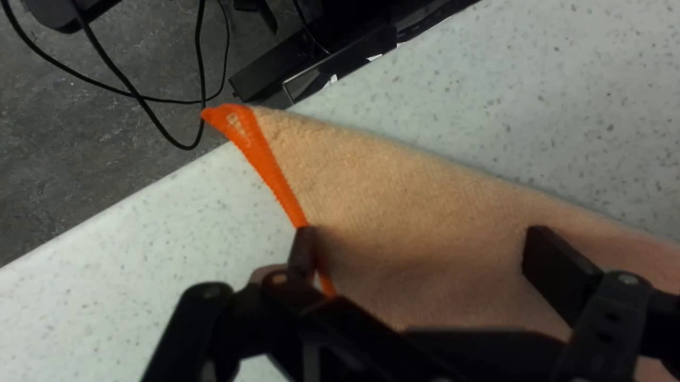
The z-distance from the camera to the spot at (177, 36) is 1.058 m.
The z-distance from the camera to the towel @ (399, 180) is 0.157 m.
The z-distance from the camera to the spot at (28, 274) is 0.177 m.
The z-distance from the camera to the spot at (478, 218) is 0.157 m.
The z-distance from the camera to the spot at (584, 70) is 0.156 m.
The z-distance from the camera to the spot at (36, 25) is 1.088 m.
